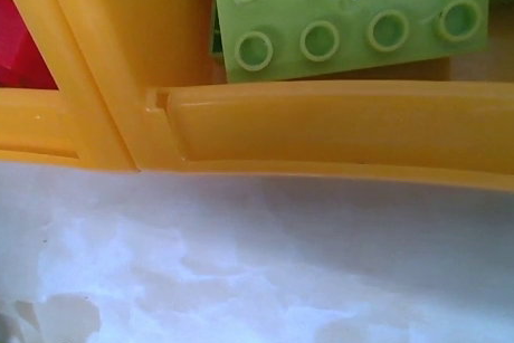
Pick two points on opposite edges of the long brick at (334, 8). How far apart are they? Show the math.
Real size ≈ 6.4 cm
Opposite edges: (216, 8), (488, 8)
Size in the image = 488 − 216 = 272 px
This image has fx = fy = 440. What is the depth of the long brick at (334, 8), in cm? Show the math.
Depth = focal length × real size / size in the image = 440 × 6.4 / 272 = 10.4 cm
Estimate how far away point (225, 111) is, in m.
0.10
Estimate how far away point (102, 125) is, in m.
0.11
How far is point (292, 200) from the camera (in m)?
0.14
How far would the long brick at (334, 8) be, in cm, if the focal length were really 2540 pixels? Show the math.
Depth = focal length × real size / size in the image = 2540 × 6.4 / 272 = 59.8 cm
